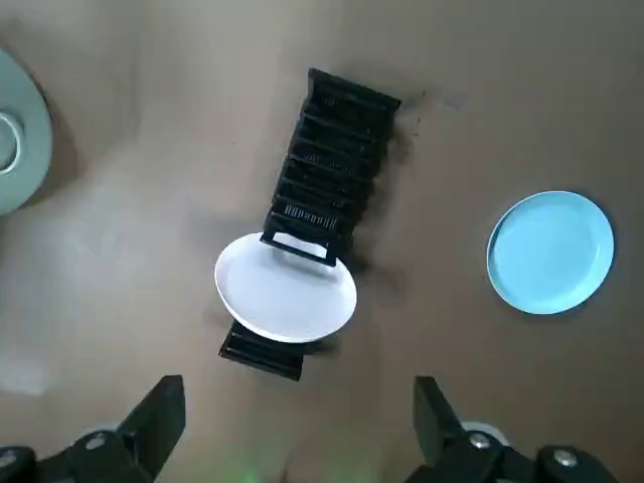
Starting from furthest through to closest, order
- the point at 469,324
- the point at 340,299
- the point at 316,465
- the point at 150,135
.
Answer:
the point at 316,465
the point at 469,324
the point at 150,135
the point at 340,299

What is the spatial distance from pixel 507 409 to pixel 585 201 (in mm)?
350

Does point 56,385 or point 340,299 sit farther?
point 56,385

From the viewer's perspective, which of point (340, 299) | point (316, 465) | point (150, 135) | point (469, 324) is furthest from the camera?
point (316, 465)

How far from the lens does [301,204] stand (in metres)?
0.530

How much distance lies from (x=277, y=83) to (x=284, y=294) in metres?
0.292

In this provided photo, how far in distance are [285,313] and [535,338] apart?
411 mm

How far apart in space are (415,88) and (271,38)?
0.686 feet

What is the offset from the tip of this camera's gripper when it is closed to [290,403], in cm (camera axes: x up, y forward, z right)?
(-20.8, 48.3, -4.6)

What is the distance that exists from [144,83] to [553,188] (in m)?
0.606

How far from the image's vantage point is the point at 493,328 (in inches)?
23.98

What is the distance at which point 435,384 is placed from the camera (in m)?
0.131

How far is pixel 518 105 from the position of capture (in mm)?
544

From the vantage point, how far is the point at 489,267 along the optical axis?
57.9 cm

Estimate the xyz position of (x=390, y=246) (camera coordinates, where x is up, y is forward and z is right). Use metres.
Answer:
(-0.004, 0.585, 0.101)

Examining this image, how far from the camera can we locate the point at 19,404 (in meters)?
0.642

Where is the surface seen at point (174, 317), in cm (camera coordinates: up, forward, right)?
(-11.7, 61.1, -23.4)

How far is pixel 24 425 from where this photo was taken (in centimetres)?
65.0

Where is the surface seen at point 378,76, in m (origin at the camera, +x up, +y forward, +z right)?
(0.231, 0.538, 0.077)

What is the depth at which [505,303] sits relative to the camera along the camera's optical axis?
0.601m

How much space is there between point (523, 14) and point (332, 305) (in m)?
0.467

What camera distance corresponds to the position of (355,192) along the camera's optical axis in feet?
1.778

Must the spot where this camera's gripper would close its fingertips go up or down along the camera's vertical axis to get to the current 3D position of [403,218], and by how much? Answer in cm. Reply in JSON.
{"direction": "up", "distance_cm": 9.1}

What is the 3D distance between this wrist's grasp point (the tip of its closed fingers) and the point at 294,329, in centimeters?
30.3

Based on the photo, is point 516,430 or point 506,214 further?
point 516,430

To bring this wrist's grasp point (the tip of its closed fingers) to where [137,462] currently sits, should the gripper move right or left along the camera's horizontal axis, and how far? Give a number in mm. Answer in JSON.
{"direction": "left", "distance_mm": 40}
